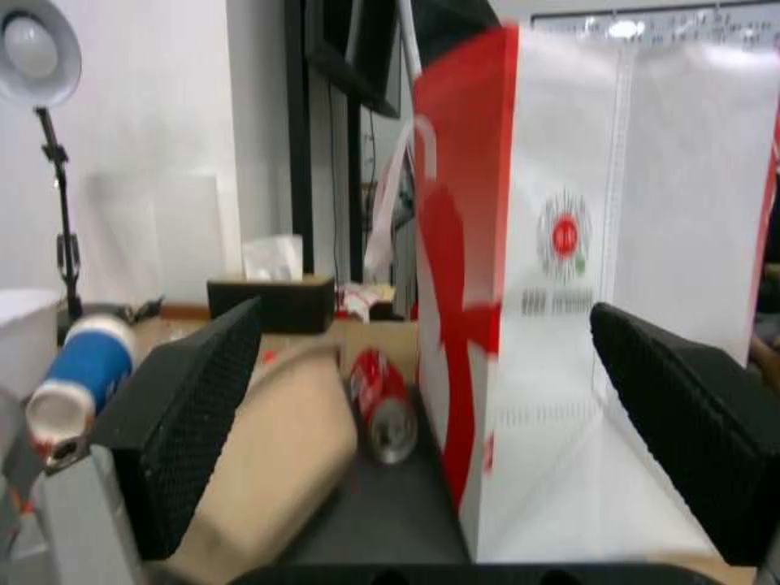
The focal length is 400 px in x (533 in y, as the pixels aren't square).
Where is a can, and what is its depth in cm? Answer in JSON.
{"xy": [386, 407], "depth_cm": 40.7}
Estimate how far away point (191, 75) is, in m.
0.803
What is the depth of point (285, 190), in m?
1.027
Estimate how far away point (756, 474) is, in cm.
6.8
